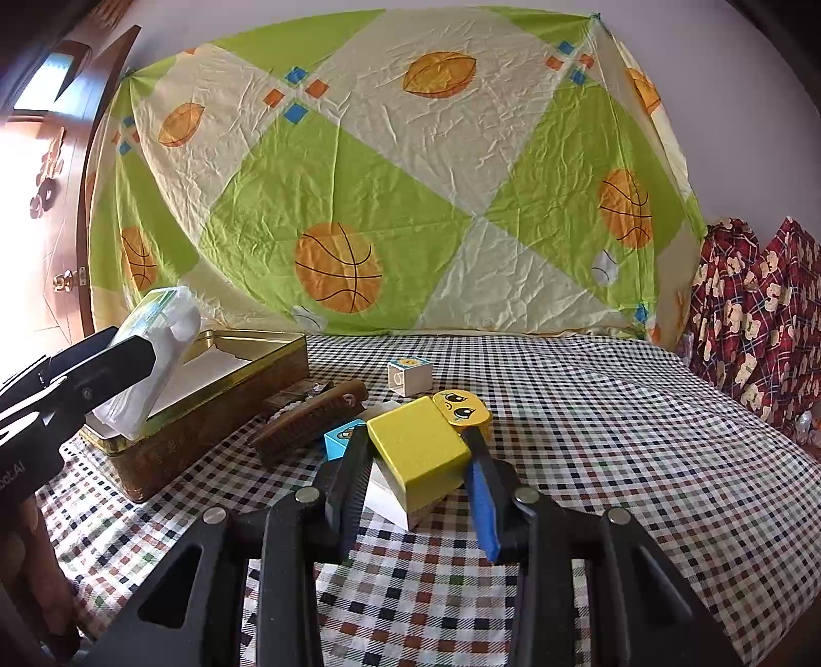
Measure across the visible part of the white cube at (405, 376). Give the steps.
Actual size ≈ 4.8 cm
Edge pixels: (387, 377), (432, 375)
Size in the image = √((432 - 387)² + (377 - 375)²) = 45 px
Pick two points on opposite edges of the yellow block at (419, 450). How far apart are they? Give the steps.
Actual size ≈ 3.5 cm
Edge pixels: (397, 408), (444, 496)
Size in the image = √((444 - 397)² + (496 - 408)²) = 100 px
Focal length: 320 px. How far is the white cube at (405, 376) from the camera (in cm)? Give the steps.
Distance = focal length · actual size / size in the image = 320 · 4.8 / 45 = 34.1 cm
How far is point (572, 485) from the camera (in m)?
0.182
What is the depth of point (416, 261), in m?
0.508
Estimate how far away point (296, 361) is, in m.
0.355
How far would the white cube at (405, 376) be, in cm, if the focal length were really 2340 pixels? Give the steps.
Distance = focal length · actual size / size in the image = 2340 · 4.8 / 45 = 249.6 cm
